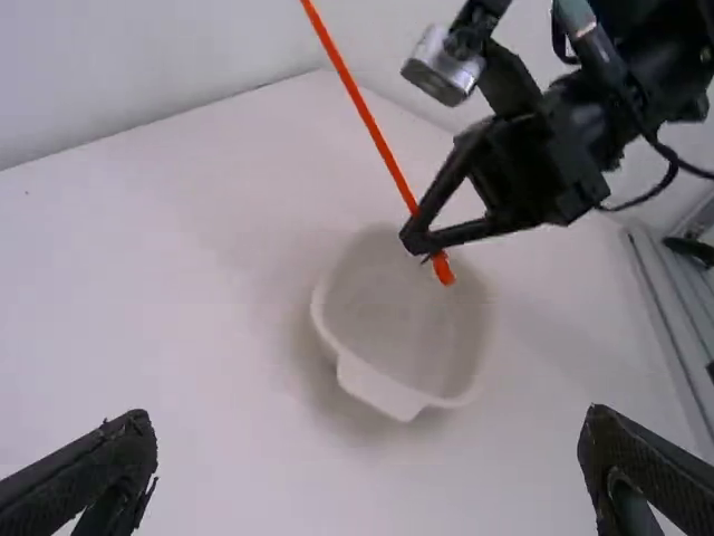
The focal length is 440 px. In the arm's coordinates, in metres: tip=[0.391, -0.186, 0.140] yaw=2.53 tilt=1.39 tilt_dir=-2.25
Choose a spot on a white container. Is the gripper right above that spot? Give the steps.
White container: pixel (405, 335)
Going straight down, the gripper lands: below the picture
Error right in the picture ≈ 0.094 m
Error up in the picture ≈ 0.218 m
Picture right, in the arm's axes = (cos(yaw), sin(yaw)) = (cos(2.53), sin(2.53)) = (-0.819, 0.574)
Picture up, in the arm's axes = (-sin(yaw), cos(yaw)) = (-0.574, -0.819)
Move = error right · picture right + error up · picture up = 0.094 · (-0.819, 0.574) + 0.218 · (-0.574, -0.819) = (-0.202, -0.125) m
Target = tip + move = (0.391, -0.186) + (-0.202, -0.125) = (0.189, -0.311) m
Length of the move = √((-0.202)² + (-0.125)²) = 0.238 m
Lined up (within 0.02 m)? 0.238 ≥ 0.02, so no
